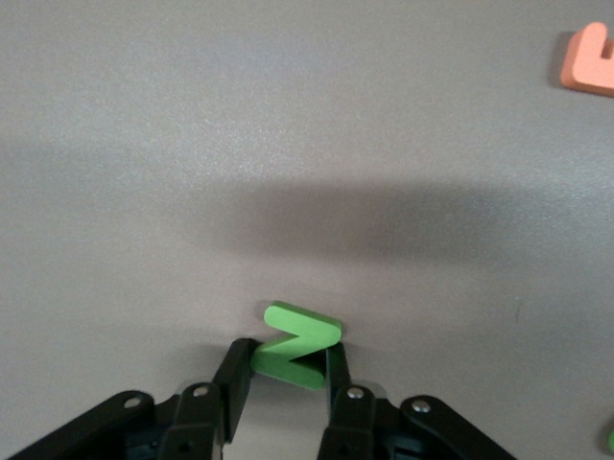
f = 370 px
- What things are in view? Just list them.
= Black gripper fingers, green letter-shaped piece, part of an orange-pink piece, a bit of something green, grey surface
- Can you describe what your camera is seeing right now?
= My black gripper fingers are around a green letter-shaped piece on a plain grey surface, with an orange-pink piece partly visible at the top right and a bit of something green at the right edge.
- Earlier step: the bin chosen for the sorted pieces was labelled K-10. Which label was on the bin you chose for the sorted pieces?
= The bin was labelled K-10.
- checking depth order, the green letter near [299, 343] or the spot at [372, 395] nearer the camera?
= spot at [372, 395]
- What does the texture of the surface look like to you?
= Fine-grained and slightly speckled, with a soft sheen
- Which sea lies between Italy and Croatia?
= The Adriatic Sea lies between Italy and Croatia.
